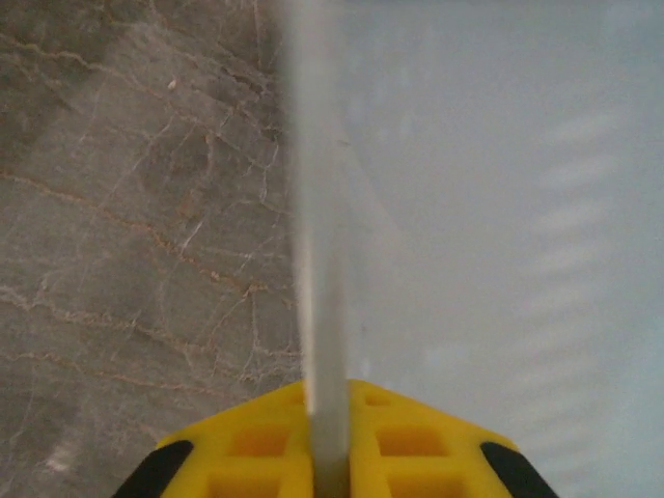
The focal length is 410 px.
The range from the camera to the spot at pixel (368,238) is 5.5 in.
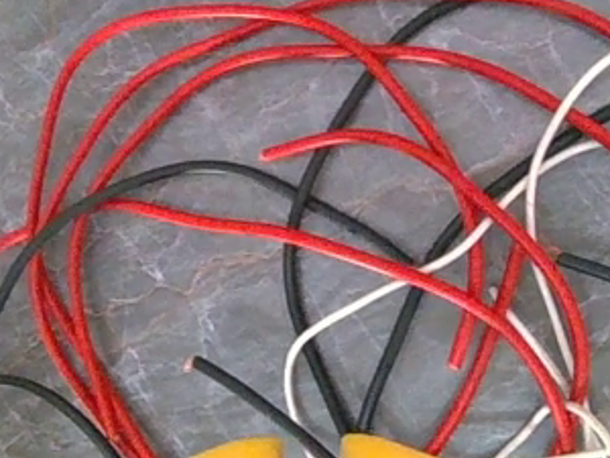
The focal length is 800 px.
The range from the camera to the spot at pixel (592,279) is 7.1 in.
